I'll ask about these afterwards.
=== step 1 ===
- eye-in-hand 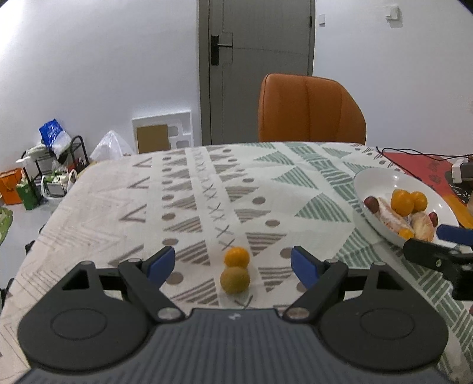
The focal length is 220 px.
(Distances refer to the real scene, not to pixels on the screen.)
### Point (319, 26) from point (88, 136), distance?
It comes to 2035 millimeters.

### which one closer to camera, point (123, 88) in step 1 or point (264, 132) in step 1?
Closer: point (264, 132) in step 1

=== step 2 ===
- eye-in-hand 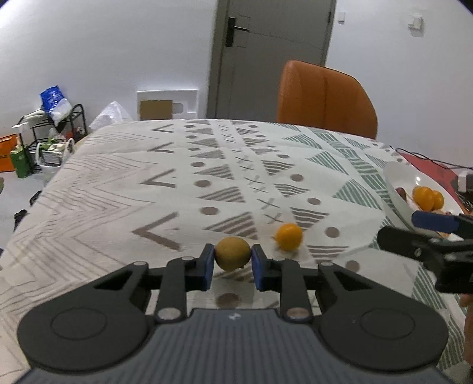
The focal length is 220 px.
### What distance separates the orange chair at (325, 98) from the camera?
Looks like 720 millimeters.

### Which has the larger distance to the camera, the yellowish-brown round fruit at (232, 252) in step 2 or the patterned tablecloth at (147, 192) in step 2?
Probably the patterned tablecloth.

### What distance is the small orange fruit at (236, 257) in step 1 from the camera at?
211 millimeters.

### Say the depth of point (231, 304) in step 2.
About 153 millimeters from the camera.

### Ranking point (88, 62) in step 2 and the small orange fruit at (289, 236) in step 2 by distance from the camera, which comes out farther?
Point (88, 62) in step 2 is more distant.

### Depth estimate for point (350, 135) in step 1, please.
Approximately 767 millimeters.

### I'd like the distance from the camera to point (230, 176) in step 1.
Its depth is about 364 millimeters.

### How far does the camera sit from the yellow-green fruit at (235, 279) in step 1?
It's roughly 191 millimeters from the lens.

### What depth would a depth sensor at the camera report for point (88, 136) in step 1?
Its depth is about 1463 millimeters.

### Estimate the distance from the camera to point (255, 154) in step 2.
Close to 320 millimeters.

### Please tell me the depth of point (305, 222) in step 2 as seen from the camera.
About 228 millimeters.

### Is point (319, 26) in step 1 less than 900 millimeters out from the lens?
no

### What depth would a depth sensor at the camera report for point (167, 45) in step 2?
Depth: 1217 millimeters.

